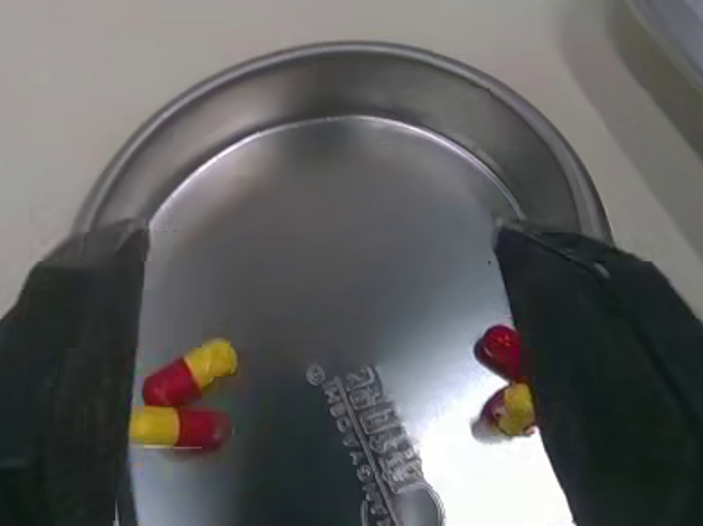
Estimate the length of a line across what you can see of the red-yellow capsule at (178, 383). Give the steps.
True size ≈ 2.1 cm
Edge pixels: (146, 403), (234, 349)
Size in pixels = √((234 - 146)² + (403 - 349)²) = 103 px
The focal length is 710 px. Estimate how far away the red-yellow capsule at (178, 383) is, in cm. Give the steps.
Distance = focal length × true size / size in pixels = 710 × 2.1 / 103 = 14.5 cm
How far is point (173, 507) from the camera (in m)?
0.14
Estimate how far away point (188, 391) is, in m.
0.14
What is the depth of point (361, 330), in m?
0.15
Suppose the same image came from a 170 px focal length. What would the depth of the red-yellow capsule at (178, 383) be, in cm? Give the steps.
Distance = focal length × true size / size in pixels = 170 × 2.1 / 103 = 3.5 cm
